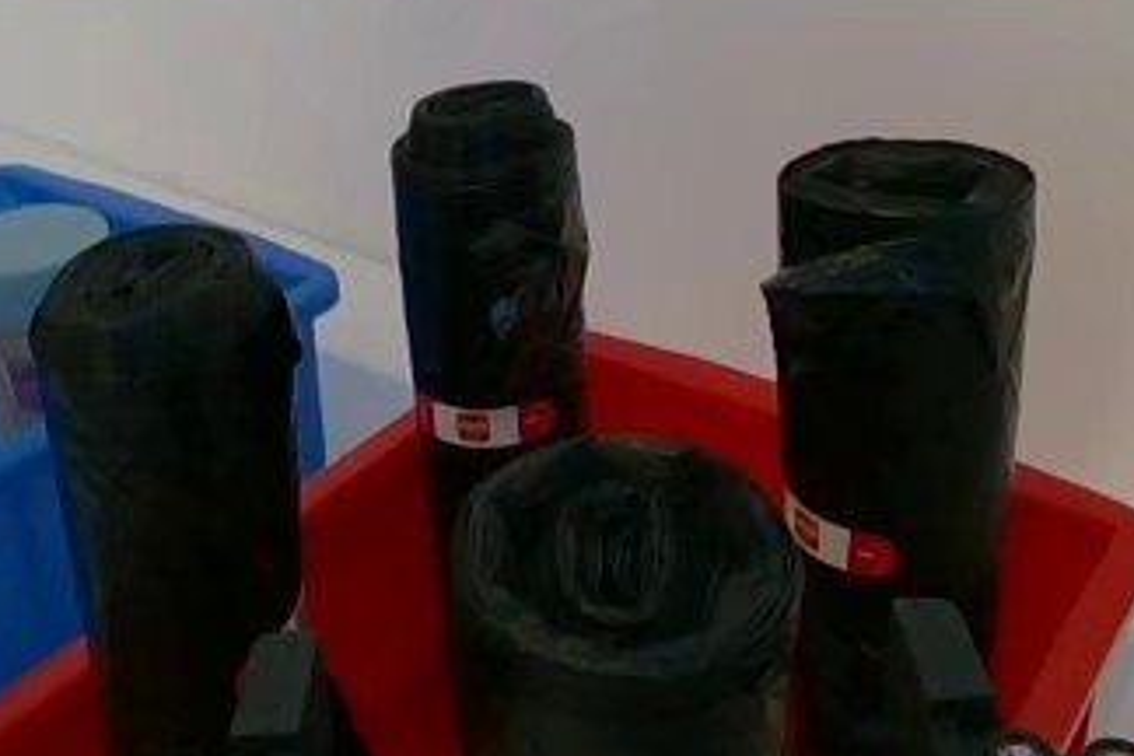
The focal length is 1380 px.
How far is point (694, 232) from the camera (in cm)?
48.4
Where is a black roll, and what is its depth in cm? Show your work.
Position in the image: (624, 575)
Endpoints: (463, 699), (784, 677)
Apparent span = sqrt((784 - 463)^2 + (699 - 677)^2) = 322 px
Actual span ≈ 3.7 cm
Depth = focal length * actual span / apparent span = 1380 * 3.7 / 322 = 15.9 cm
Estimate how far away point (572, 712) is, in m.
0.15
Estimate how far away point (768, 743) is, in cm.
16.0
